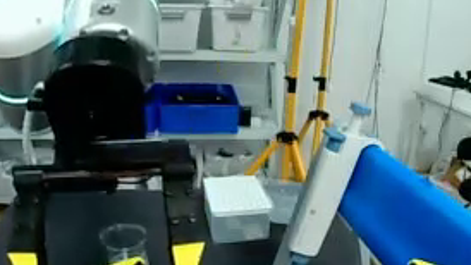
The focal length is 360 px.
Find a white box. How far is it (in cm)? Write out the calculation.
Pixel: (239, 207)
Opposite edges: (207, 211), (272, 206)
Span in pixels = sqrt((272 - 207)**2 + (211 - 206)**2) = 65 px
Actual span ~ 10.9 cm
Depth = focal length * actual span / span in pixels = 360 * 10.9 / 65 = 60.4 cm
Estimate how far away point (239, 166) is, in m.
2.131
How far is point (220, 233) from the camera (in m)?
0.594
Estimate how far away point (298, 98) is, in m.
2.521
